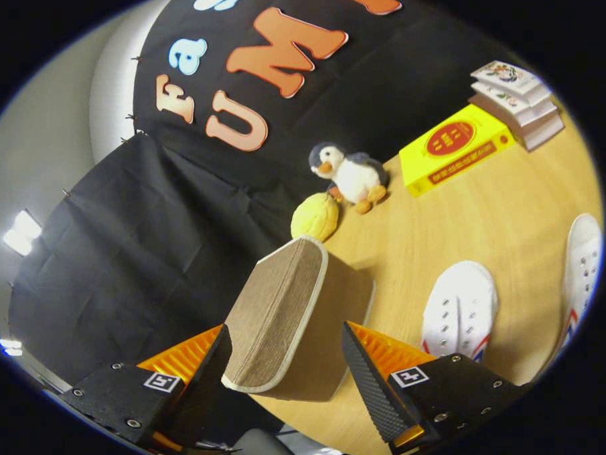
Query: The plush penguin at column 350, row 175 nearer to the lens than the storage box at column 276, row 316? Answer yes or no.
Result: no
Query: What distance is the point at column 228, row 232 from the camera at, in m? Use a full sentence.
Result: The range from the camera to the point at column 228, row 232 is 1.137 m.
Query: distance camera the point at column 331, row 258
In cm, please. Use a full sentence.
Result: The camera sees the point at column 331, row 258 at a depth of 31.7 cm.
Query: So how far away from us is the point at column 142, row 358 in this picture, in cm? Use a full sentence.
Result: The range from the camera to the point at column 142, row 358 is 63.0 cm.
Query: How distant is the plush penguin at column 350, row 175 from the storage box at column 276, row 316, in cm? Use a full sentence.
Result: The distance from the storage box at column 276, row 316 to the plush penguin at column 350, row 175 is 42.1 cm.
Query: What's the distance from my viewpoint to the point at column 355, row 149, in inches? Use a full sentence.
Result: From where the picture was taken, the point at column 355, row 149 is about 29.5 in away.
